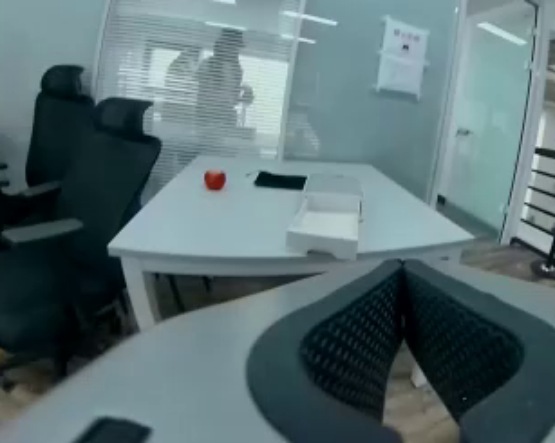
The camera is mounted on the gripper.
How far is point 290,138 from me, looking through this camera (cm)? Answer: Point 290,138 sits 153.4 cm from the camera.
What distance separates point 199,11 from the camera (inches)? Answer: From the viewpoint of this photo, point 199,11 is 48.7 in away.
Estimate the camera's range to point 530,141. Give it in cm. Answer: In camera coordinates, point 530,141 has a depth of 157.9 cm.
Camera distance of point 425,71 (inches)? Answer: In this image, the depth of point 425,71 is roughly 53.6 in.
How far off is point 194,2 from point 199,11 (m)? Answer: Going straight from point 199,11 to point 194,2 covers 0.060 m.
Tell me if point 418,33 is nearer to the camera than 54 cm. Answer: No.
